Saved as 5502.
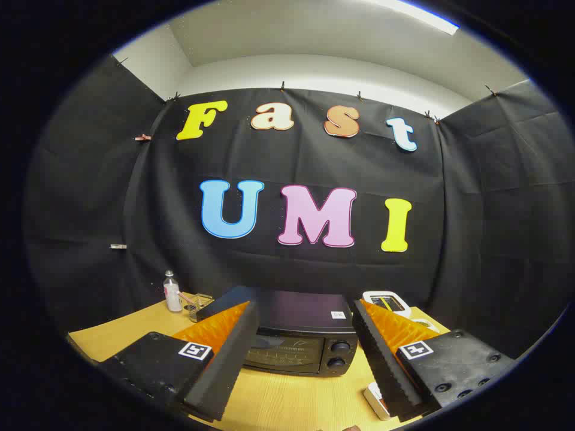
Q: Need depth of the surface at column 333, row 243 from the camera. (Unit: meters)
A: 0.903
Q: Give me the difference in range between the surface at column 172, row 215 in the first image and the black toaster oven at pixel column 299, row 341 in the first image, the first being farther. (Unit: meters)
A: 0.623
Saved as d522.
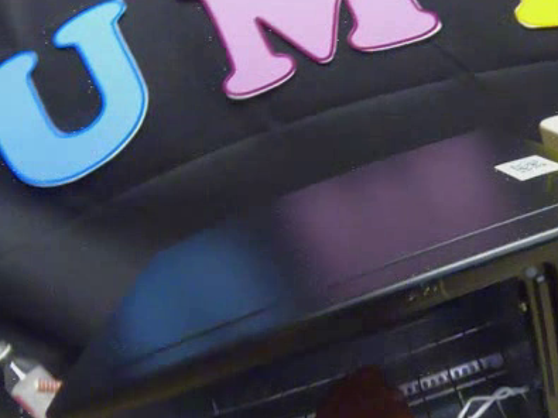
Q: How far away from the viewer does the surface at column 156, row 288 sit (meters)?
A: 0.304
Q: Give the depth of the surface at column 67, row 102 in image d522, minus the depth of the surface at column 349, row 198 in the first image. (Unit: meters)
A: -0.205
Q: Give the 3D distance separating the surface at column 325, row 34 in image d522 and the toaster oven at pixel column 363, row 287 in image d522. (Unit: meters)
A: 0.640
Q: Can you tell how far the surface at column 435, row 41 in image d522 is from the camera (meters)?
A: 0.698
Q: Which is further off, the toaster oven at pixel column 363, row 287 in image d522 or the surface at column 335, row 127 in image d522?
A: surface at column 335, row 127 in image d522
